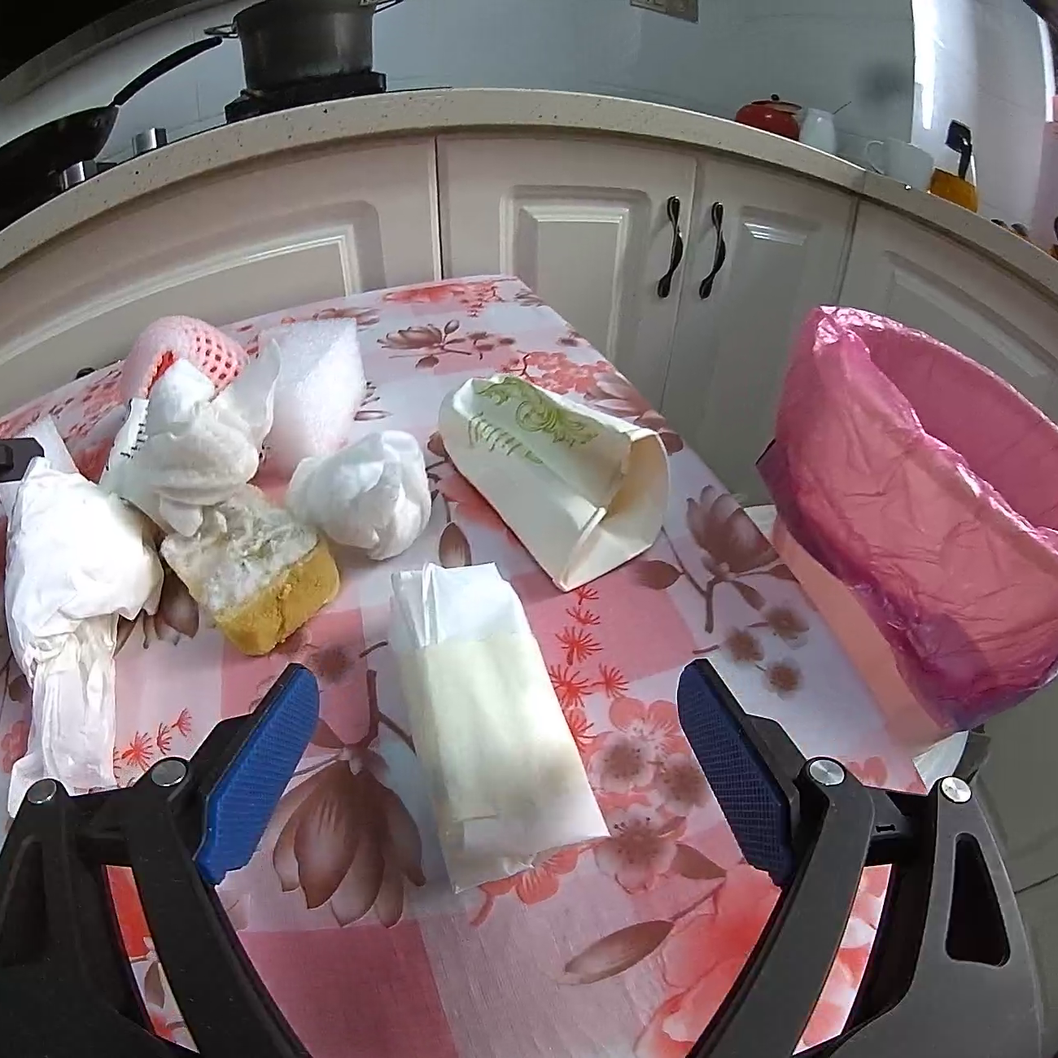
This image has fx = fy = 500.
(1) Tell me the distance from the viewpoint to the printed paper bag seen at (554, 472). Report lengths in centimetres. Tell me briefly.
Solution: The printed paper bag seen at (554, 472) is at a depth of 19.5 centimetres.
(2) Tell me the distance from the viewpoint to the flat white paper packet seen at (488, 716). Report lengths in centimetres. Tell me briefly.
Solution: The flat white paper packet seen at (488, 716) is at a depth of 12.9 centimetres.
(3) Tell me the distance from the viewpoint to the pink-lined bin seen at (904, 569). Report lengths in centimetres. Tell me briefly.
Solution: The pink-lined bin seen at (904, 569) is at a depth of 15.4 centimetres.
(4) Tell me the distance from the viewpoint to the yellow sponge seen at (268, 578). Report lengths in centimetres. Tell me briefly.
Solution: The yellow sponge seen at (268, 578) is at a depth of 15.6 centimetres.
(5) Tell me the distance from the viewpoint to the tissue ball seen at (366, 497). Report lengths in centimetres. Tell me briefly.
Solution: The tissue ball seen at (366, 497) is at a depth of 16.5 centimetres.
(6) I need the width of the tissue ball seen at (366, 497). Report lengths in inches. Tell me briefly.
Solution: For the tissue ball seen at (366, 497), the width is 1.9 inches.
